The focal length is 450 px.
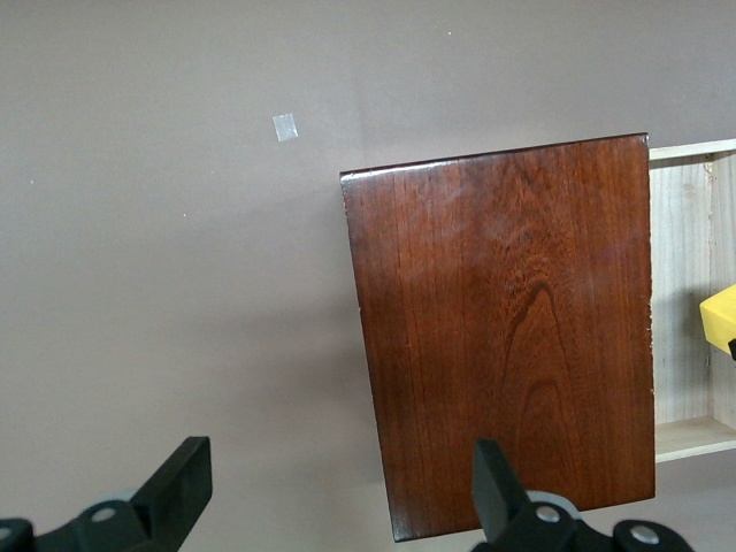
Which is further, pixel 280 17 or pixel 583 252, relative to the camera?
pixel 280 17

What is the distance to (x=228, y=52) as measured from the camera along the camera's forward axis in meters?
0.526

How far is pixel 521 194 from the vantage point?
14.39 inches

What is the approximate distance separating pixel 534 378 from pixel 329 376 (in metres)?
0.292

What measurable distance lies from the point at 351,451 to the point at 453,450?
25.9 centimetres

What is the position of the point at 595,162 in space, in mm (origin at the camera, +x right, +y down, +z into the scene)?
(184, -97, 365)

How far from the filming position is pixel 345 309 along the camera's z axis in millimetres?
588

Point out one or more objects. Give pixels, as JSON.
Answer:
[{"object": "block", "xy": [721, 319]}]

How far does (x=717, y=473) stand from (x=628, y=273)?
50.7 centimetres

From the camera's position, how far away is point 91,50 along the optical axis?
516 mm

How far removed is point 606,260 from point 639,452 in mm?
190

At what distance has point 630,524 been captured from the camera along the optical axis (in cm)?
9.9

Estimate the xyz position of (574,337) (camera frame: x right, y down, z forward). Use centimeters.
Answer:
(17.9, 5.0, 39.1)

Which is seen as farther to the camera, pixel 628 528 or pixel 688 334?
pixel 688 334

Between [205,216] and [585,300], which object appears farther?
[205,216]

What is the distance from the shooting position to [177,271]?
0.567 meters

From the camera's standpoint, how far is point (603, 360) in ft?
1.301

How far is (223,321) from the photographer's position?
1.907 ft
